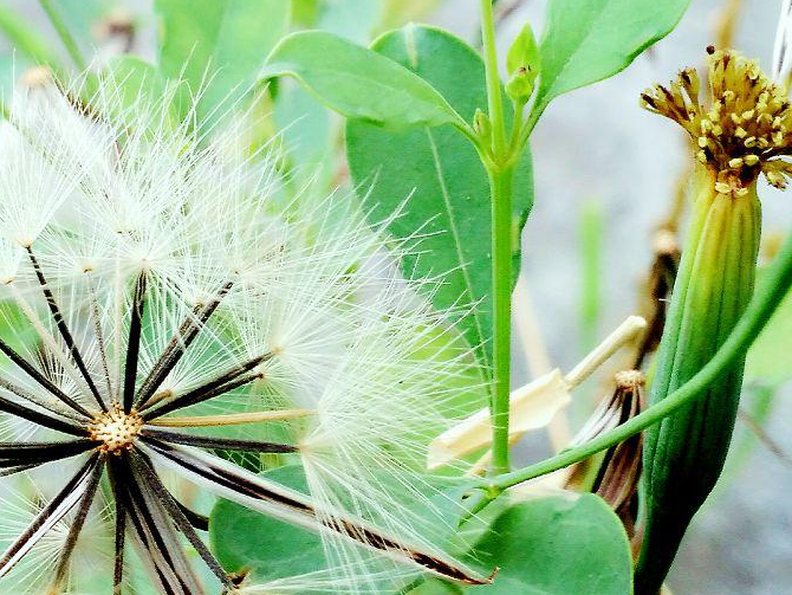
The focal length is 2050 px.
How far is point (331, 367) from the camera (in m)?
0.138
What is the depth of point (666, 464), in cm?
12.5
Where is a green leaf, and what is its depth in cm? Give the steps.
Pixel: (439, 183)
Edges: (408, 26), (487, 374)
Apparent size = sqrt((487 - 408)**2 + (374 - 26)**2) = 357 px
Real size ~ 2.4 cm
Distance from the camera = focal length * real size / apparent size = 2050 * 2.4 / 357 = 13.8 cm
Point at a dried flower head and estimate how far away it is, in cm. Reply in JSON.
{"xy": [102, 415], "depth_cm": 13.3}
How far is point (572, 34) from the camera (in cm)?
12.5
